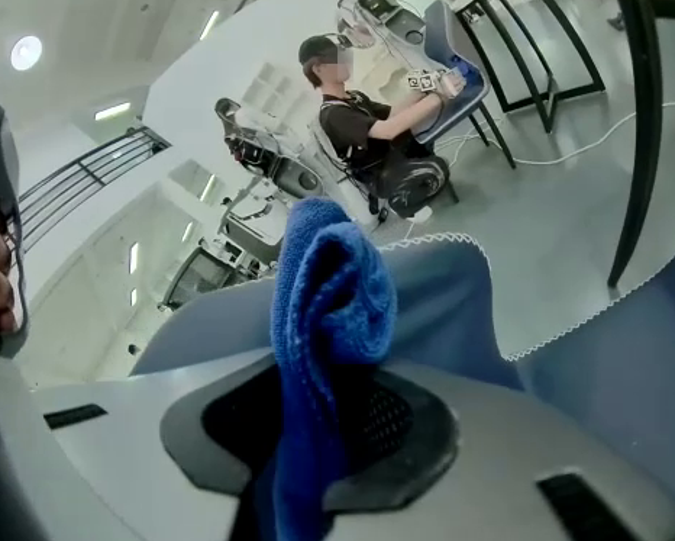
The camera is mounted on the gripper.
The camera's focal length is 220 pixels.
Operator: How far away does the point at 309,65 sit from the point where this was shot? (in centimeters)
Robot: 81.2cm.
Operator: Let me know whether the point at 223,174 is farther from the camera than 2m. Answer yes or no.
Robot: yes
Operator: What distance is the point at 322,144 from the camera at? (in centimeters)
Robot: Roughly 111.5cm from the viewpoint.
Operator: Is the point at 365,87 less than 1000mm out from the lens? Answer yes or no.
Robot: no
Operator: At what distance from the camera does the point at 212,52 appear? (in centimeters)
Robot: Roughly 193.5cm from the viewpoint.
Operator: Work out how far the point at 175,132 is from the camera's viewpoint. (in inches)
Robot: The camera is 111.7in from the point at 175,132.
